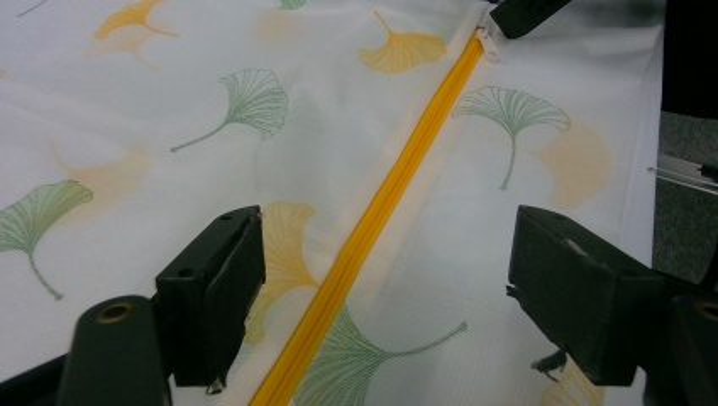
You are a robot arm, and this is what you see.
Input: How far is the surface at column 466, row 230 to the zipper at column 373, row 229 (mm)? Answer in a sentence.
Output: They're about 39 mm apart.
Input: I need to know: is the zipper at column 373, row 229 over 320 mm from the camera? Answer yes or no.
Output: No.
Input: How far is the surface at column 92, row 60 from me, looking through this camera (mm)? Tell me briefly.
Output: Estimated at 227 mm.
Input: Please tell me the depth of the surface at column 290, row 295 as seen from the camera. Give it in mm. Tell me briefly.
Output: 138 mm, roughly.
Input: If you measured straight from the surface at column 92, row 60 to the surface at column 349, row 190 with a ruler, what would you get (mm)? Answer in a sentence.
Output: It comes to 192 mm.
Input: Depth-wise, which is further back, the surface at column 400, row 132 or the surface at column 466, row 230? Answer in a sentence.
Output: The surface at column 400, row 132 is deeper.
